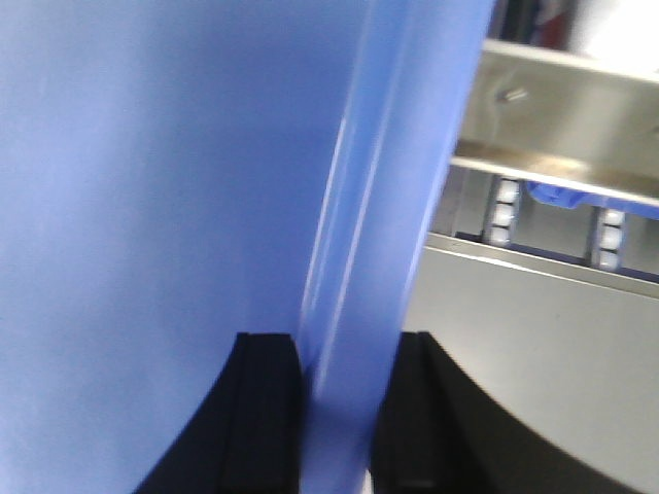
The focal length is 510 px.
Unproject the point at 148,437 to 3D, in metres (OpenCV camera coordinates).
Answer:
(-0.059, 0.069, 0.168)

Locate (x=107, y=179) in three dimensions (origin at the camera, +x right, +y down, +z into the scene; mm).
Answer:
(-76, -17, 176)

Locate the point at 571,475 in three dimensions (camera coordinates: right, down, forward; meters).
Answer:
(0.030, 0.030, 0.063)

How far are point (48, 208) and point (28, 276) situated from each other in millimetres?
24

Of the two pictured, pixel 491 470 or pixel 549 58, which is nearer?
pixel 491 470

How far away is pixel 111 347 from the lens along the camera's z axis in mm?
180

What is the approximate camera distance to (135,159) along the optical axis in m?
0.174

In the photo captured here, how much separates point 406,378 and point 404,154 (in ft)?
0.134

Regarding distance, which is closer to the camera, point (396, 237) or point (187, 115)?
point (396, 237)

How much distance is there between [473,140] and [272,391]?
141 millimetres

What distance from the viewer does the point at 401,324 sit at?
93mm

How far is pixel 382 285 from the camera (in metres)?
0.093

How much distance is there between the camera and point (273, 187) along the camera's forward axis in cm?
16.9

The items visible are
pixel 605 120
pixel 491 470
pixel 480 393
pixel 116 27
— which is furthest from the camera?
pixel 605 120

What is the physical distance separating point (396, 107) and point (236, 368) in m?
0.057

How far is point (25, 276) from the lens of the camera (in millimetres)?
172

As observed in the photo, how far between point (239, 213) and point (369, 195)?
86 mm

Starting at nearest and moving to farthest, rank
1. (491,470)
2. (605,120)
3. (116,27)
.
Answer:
(491,470), (116,27), (605,120)

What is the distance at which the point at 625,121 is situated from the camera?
0.203m

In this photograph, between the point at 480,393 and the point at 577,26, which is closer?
the point at 480,393

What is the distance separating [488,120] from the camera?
193 mm

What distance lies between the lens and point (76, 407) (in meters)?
0.175

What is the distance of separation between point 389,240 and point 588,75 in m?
0.146
